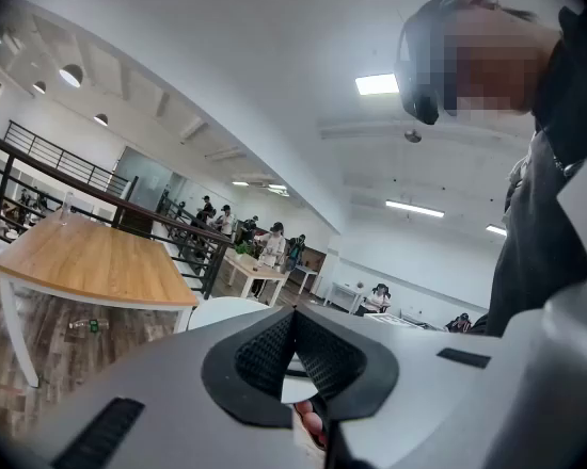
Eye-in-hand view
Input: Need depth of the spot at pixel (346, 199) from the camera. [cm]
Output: about 411.2 cm
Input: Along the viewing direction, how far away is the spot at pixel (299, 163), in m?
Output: about 2.448 m
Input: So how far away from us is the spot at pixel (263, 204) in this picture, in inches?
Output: about 257.2 in
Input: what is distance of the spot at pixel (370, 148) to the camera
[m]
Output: about 2.502 m
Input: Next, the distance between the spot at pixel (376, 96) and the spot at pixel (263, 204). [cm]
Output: about 552.7 cm
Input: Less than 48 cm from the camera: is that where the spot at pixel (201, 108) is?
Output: nope
